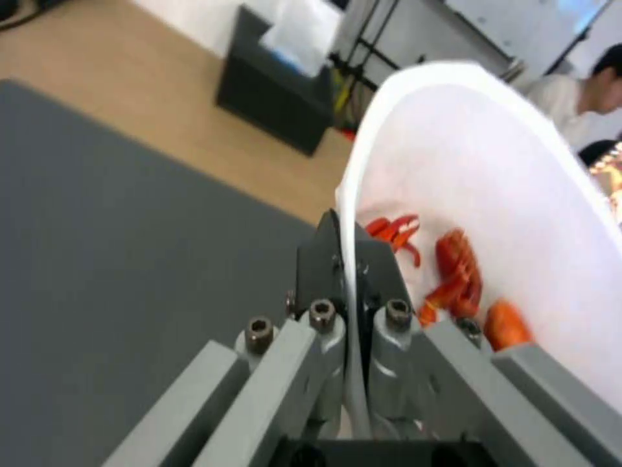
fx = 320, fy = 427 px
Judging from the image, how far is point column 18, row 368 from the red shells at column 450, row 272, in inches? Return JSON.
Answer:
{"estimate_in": 14.6}
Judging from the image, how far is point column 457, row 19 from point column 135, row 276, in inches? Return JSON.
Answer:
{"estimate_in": 122.2}
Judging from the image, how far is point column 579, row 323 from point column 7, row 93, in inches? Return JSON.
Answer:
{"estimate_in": 23.5}
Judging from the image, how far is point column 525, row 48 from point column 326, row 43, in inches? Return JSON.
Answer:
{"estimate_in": 120.0}
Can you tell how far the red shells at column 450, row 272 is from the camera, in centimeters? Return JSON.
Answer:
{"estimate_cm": 21.2}
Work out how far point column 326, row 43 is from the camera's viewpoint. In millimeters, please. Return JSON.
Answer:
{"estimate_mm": 556}
